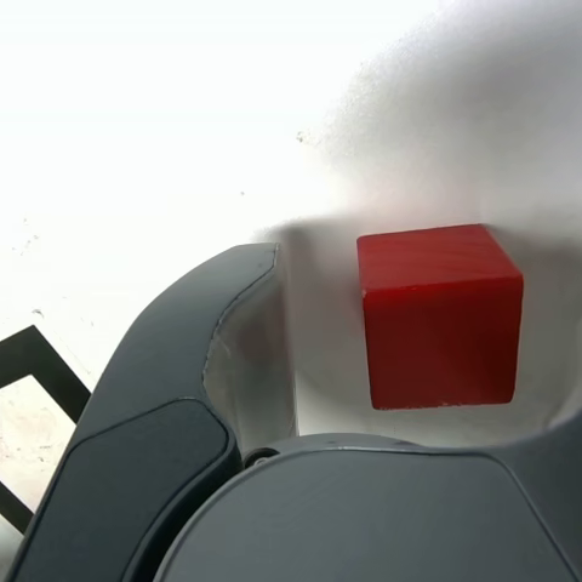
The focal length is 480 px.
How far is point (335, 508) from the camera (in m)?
0.055
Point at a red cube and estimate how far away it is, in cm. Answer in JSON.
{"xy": [441, 287], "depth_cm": 11.9}
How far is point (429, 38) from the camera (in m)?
0.129
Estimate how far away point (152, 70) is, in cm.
14.0
